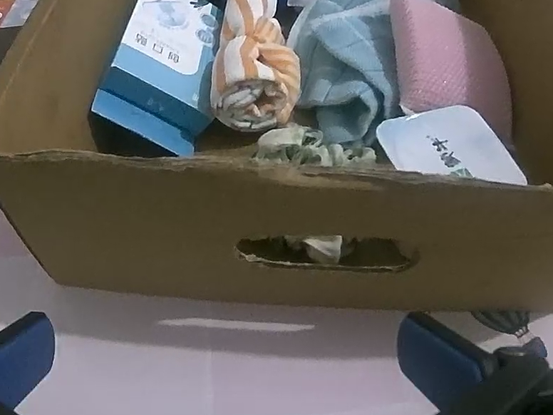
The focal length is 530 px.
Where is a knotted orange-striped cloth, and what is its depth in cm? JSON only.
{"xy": [255, 55], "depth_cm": 32.2}
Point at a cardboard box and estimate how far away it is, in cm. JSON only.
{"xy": [321, 227], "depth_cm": 20.4}
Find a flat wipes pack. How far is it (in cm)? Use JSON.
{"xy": [450, 145], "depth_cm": 25.5}
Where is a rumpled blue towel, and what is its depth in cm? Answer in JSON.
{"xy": [346, 63], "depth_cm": 32.7}
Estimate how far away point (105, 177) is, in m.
0.191
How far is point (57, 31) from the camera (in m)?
0.259
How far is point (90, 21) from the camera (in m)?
0.296
